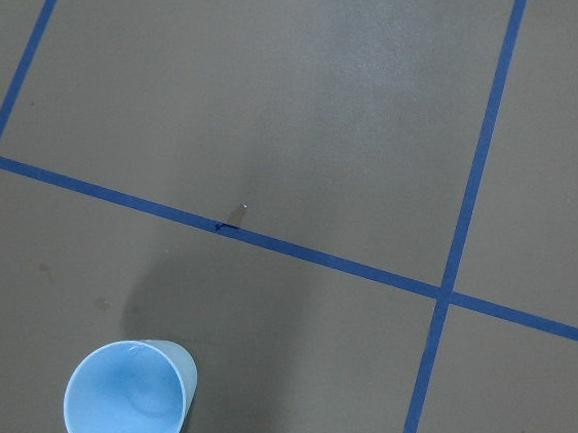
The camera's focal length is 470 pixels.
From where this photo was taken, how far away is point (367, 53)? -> approx. 40.2 centimeters
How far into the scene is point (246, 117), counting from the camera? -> approx. 39.8 centimeters
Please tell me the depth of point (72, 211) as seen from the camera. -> approx. 39.2 centimeters
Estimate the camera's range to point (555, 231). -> approx. 38.0 centimeters
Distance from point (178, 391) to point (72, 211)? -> approx. 16.9 centimeters
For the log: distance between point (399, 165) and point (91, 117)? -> approx. 26.3 centimeters
